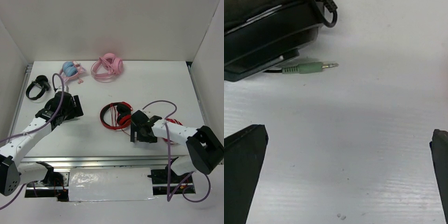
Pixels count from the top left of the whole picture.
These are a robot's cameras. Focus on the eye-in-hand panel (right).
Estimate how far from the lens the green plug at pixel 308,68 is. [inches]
10.1 in

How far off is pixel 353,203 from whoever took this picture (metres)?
0.289 m

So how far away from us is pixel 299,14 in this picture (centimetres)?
18.9 cm

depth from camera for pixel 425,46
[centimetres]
27.5 cm

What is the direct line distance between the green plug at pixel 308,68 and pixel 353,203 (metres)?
0.130 m

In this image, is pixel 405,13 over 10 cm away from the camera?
yep

